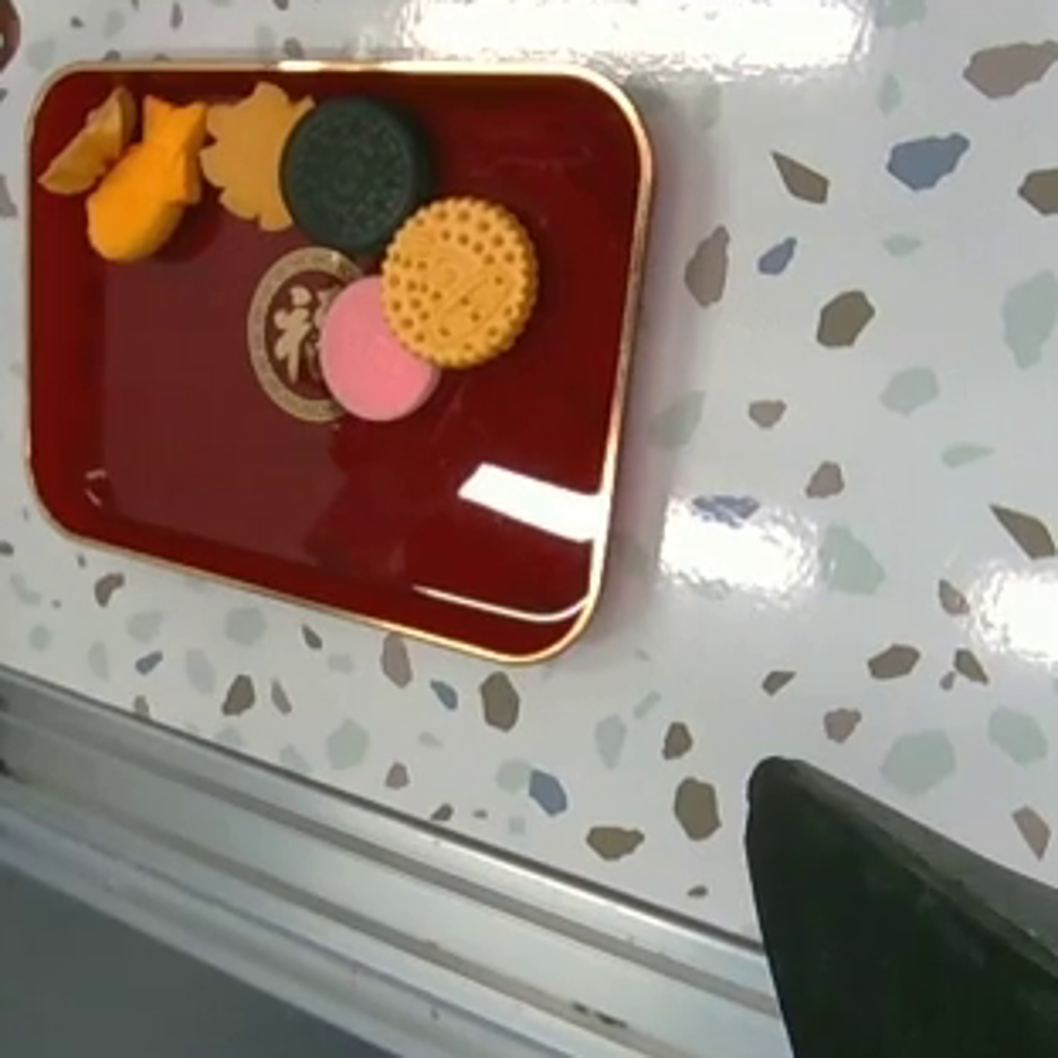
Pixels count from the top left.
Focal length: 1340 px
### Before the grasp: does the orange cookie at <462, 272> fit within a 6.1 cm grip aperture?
yes

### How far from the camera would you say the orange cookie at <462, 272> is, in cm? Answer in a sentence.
The orange cookie at <462, 272> lies at roughly 38.3 cm from the camera.

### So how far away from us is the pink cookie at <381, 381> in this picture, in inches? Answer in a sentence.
The pink cookie at <381, 381> has a depth from the camera of 16.3 in.

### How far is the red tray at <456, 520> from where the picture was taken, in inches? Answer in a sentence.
In camera coordinates, the red tray at <456, 520> has a depth of 16.6 in.

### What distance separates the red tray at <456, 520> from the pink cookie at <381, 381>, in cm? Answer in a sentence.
The red tray at <456, 520> and the pink cookie at <381, 381> sit about 4.9 cm from each other.

